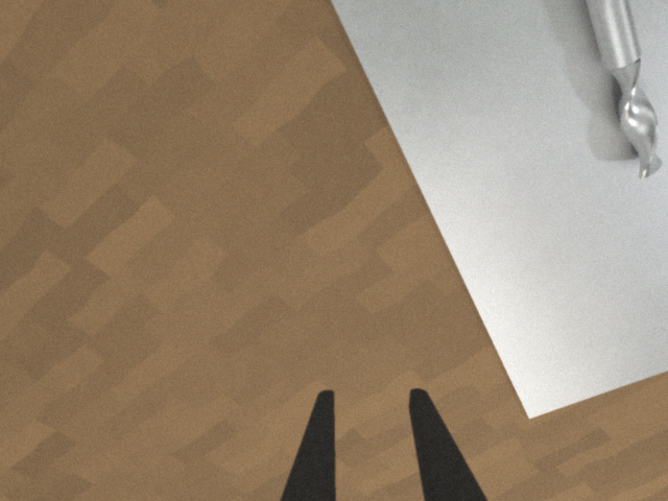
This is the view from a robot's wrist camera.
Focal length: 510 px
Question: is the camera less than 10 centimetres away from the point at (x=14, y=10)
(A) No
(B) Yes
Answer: (A)

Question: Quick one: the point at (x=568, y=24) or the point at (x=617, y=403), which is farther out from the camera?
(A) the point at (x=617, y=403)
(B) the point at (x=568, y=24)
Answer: (A)

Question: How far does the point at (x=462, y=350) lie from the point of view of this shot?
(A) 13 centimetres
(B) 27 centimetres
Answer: (B)

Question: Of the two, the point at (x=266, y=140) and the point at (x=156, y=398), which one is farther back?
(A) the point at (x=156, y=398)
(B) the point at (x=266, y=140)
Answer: (A)

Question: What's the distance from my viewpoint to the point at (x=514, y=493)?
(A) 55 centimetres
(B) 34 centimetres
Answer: (B)

